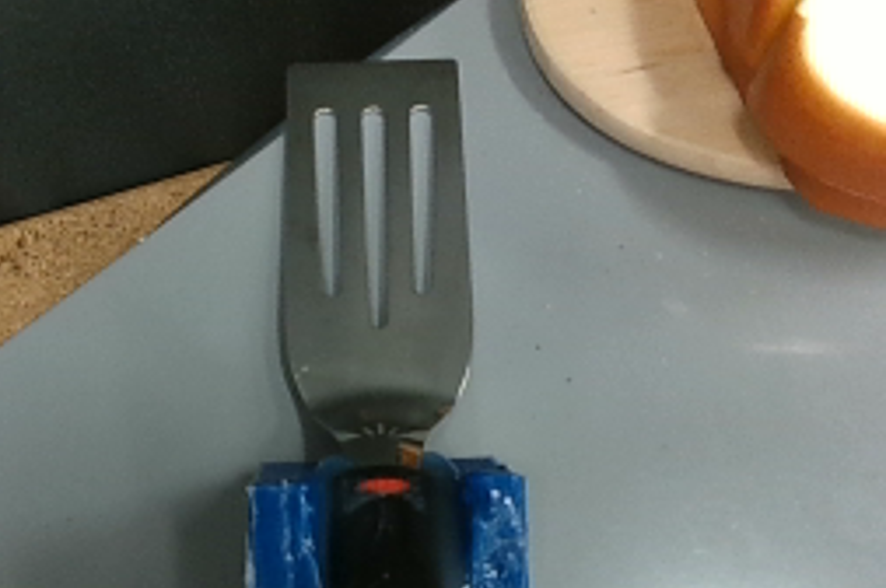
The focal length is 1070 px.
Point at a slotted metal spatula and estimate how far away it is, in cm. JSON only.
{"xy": [386, 232], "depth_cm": 24.6}
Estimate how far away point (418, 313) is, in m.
0.239
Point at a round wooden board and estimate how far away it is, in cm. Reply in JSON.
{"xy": [642, 75], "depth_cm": 24.3}
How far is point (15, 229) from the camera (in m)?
0.521
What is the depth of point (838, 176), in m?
0.206
